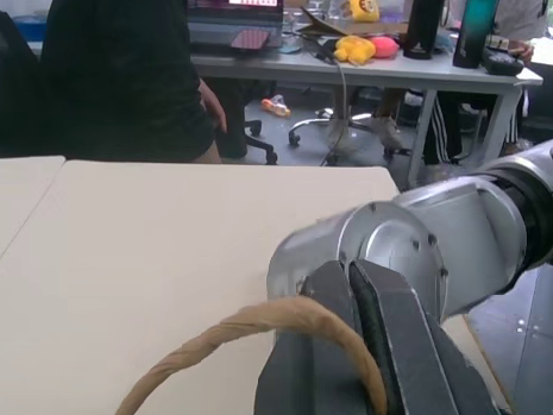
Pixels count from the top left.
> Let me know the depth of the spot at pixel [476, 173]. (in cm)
Depth: 27.7 cm.
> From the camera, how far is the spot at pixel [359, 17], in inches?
The spot at pixel [359, 17] sits about 49.0 in away.
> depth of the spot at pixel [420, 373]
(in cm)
Approximately 6.0 cm.
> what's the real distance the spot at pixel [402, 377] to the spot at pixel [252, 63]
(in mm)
It's about 1071 mm.
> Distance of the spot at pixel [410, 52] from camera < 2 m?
Yes
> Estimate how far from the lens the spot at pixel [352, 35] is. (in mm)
Maybe 1180 mm.
